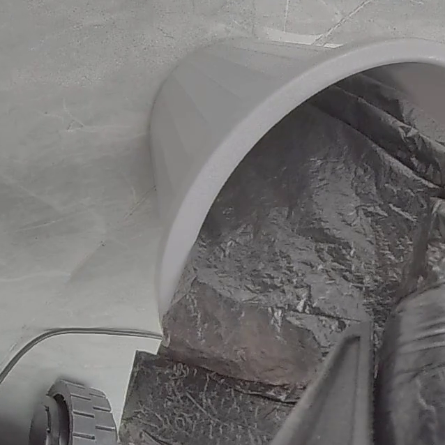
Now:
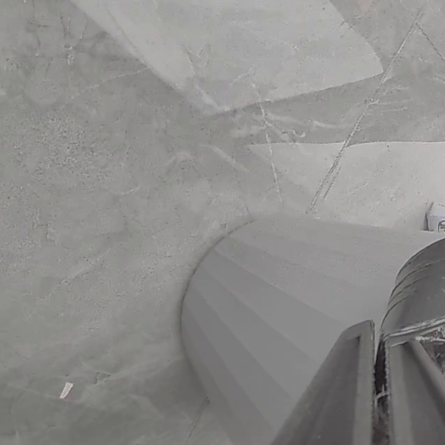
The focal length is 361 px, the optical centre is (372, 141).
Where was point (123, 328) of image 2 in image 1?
[110, 86]
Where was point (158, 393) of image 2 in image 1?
[118, 160]
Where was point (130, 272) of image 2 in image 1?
[135, 38]
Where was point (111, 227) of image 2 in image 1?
out of view
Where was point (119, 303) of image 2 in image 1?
[116, 62]
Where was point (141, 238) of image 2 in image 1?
[155, 13]
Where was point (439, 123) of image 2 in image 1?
out of view
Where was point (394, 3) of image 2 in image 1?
out of view
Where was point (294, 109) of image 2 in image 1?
out of view
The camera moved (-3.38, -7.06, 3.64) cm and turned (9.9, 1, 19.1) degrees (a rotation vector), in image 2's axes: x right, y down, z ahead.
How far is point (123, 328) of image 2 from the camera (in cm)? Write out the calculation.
Same point in image 1: (110, 86)
Lens distortion: too large to triangulate
Estimated depth ≈ 23.0 cm
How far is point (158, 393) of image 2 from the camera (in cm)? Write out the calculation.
Same point in image 1: (118, 160)
Lens distortion: too large to triangulate
Estimated depth ≈ 24.3 cm
